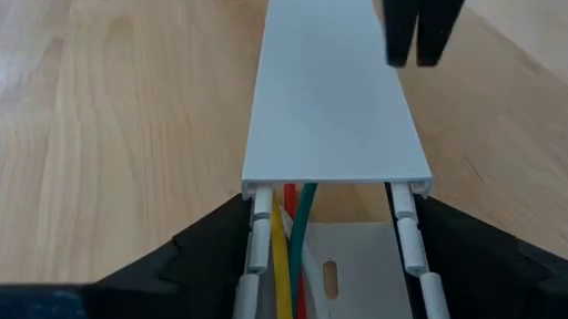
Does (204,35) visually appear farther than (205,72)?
Yes

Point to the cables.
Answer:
(291,223)

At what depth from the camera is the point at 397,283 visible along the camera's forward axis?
0.123 m

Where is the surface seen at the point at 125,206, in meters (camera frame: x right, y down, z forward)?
(-0.065, 0.019, 0.153)

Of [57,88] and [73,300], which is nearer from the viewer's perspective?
[73,300]

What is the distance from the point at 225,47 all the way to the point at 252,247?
0.529 ft

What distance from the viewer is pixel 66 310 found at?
37 mm

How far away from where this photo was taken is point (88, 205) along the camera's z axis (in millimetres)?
155

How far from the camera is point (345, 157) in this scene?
0.328 ft

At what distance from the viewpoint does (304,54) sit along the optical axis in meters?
0.133

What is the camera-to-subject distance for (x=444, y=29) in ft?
0.233

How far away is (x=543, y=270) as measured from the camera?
0.060 metres

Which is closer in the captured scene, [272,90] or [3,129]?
[272,90]

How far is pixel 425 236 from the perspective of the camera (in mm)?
94

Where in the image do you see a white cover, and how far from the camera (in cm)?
[328, 90], 12.0 cm

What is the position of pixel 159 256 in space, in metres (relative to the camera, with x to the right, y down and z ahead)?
(-0.023, 0.018, 0.069)

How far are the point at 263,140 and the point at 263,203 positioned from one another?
2.1 cm

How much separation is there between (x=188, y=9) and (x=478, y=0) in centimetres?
19.8

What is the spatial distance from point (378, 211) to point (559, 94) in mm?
117
